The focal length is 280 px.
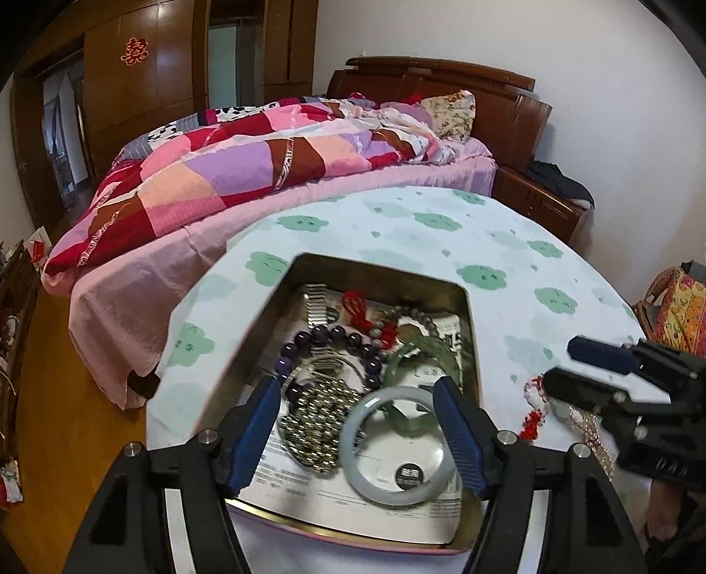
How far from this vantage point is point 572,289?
0.299 m

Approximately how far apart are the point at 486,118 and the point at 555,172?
51.4 centimetres

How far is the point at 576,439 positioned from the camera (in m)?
0.153

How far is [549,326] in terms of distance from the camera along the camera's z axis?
25.1 cm

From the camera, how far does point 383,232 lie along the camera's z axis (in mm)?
354

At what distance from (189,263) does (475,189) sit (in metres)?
1.284

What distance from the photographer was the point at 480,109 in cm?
130.8

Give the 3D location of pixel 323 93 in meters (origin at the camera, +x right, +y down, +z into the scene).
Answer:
(-0.345, -2.291, 2.705)

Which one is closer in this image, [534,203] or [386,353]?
[386,353]

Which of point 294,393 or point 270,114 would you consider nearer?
point 294,393

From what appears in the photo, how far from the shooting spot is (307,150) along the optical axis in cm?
83.1

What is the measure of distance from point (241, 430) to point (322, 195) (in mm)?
815

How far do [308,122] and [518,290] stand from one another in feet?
3.552

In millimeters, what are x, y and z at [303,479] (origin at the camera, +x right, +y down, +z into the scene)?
(-29, 111, 133)

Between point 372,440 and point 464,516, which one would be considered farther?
point 372,440

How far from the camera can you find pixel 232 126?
0.866m

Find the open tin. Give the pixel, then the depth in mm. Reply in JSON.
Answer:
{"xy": [462, 305], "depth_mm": 219}

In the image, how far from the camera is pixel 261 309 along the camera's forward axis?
0.176 m
